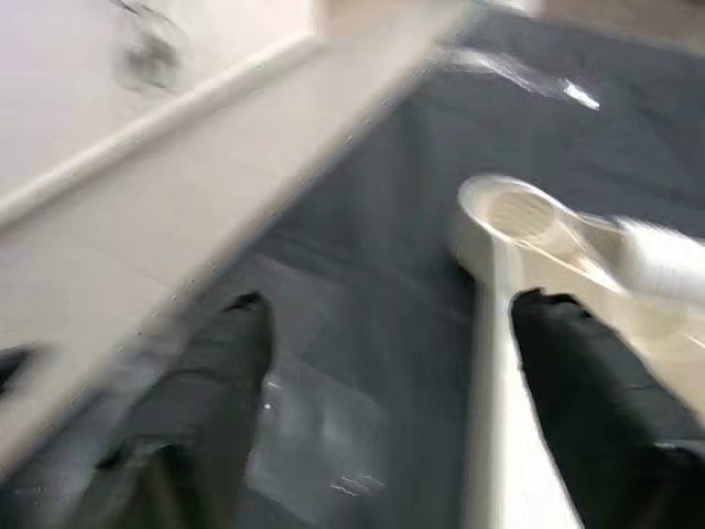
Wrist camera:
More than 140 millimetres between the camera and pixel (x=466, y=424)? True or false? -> true
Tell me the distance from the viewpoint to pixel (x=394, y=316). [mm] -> Its depth is about 239 millimetres.
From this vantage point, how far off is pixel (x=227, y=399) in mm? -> It's 69 millimetres away.
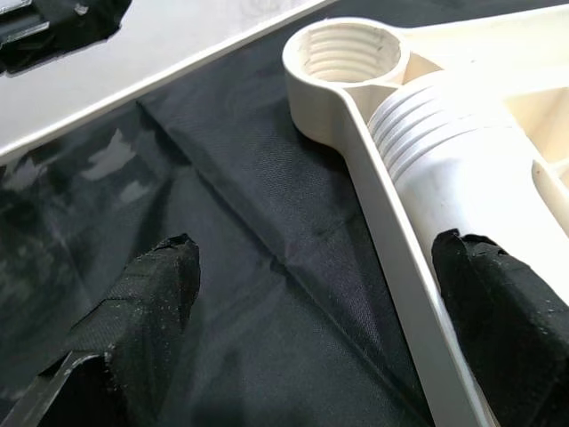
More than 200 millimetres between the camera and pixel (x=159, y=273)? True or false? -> false
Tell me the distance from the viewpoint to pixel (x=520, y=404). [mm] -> Its depth is about 66 millimetres.
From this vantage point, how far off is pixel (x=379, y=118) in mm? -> It's 185 millimetres away.
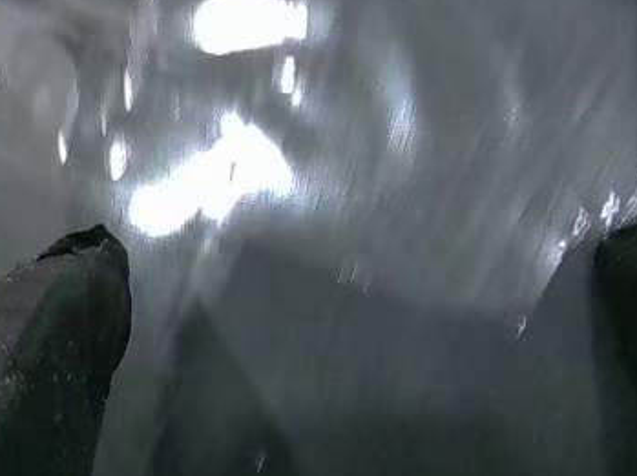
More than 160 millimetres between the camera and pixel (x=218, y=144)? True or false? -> false
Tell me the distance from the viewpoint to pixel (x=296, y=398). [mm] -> Its depth is about 113 millimetres.
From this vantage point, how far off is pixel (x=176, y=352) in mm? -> It's 113 millimetres away.
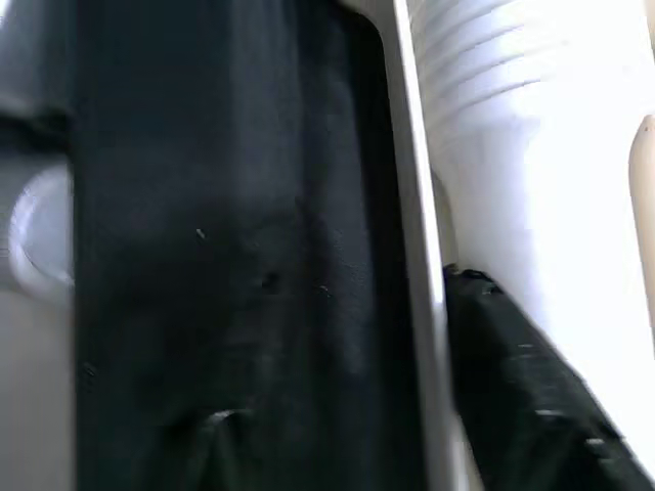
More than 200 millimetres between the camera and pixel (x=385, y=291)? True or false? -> false
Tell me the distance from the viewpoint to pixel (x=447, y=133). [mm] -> Its depth is about 91 millimetres.
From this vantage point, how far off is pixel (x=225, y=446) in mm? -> It's 55 millimetres away.
